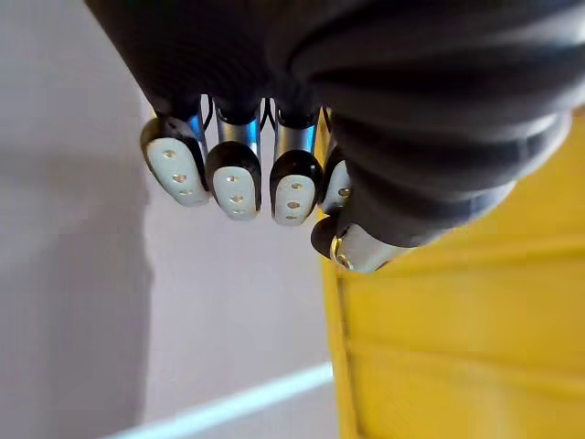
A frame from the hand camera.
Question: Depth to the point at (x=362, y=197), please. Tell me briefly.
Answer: It's 0.076 m away.

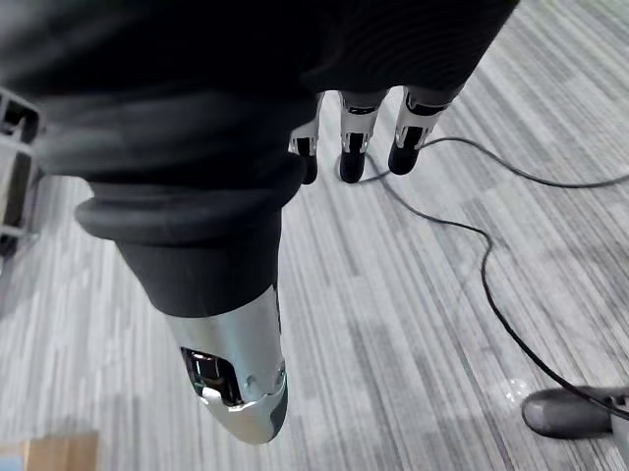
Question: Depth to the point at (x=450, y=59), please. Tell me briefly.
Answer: It's 0.066 m away.

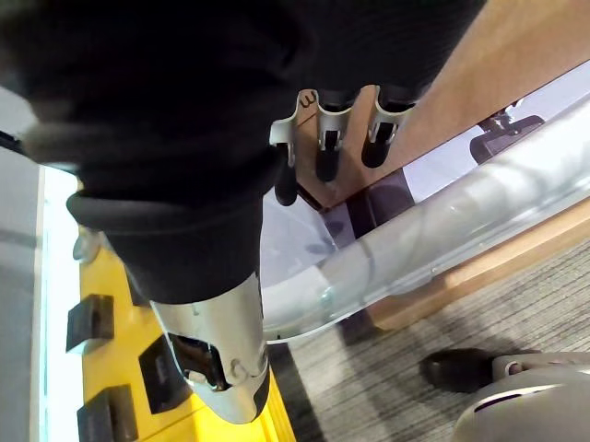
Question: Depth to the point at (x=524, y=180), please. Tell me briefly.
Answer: It's 0.114 m away.

